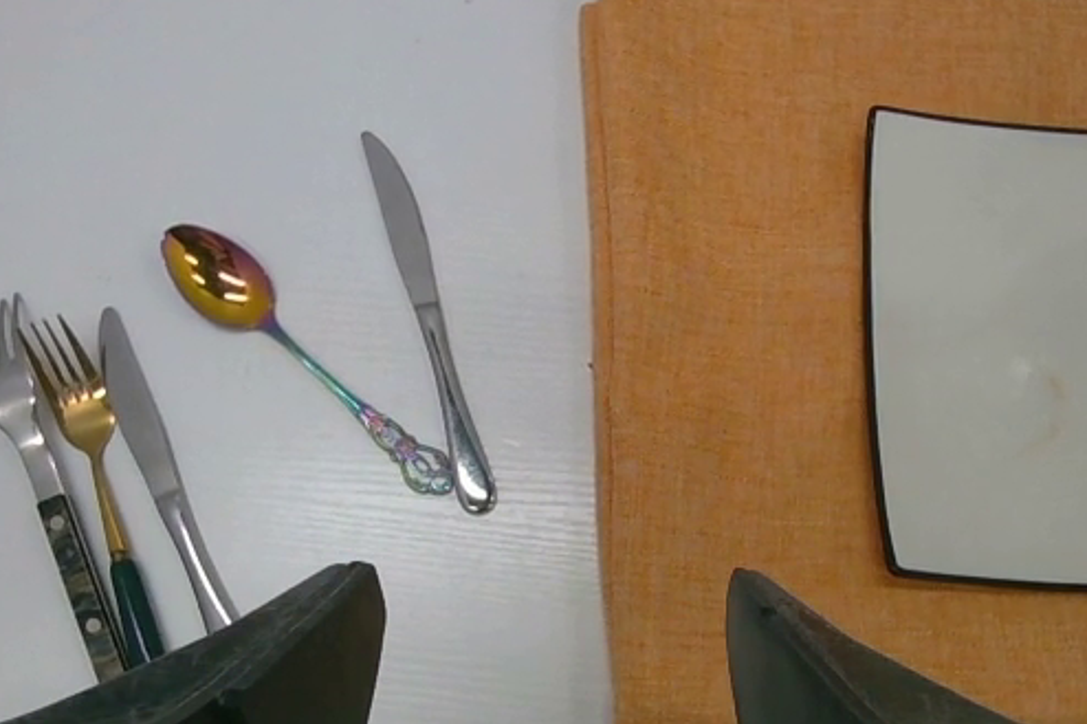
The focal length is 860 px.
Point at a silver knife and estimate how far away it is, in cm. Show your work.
Location: (476, 494)
Opposite edges: (383, 146), (482, 513)
Span in the image = sqrt((482 - 383)^2 + (513 - 146)^2) = 380 px
Physical span ≈ 18.1 cm
Depth = focal length * physical span / span in the image = 860 * 18.1 / 380 = 41.0 cm
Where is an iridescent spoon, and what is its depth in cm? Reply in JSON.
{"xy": [218, 278], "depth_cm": 37.0}
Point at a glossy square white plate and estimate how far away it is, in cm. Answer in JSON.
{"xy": [1068, 284], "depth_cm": 39.3}
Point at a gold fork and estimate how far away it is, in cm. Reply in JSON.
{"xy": [71, 384], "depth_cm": 37.2}
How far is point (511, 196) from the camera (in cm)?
40.3
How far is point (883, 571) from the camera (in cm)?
36.9
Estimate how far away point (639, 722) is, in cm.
34.2
